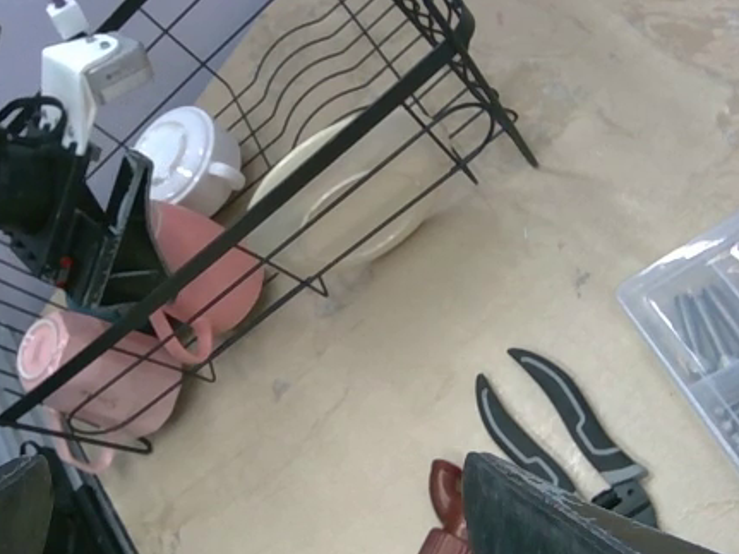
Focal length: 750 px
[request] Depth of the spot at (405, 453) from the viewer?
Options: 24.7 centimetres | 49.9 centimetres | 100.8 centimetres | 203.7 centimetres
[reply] 49.9 centimetres
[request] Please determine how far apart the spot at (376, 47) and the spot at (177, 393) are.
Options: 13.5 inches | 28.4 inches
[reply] 13.5 inches
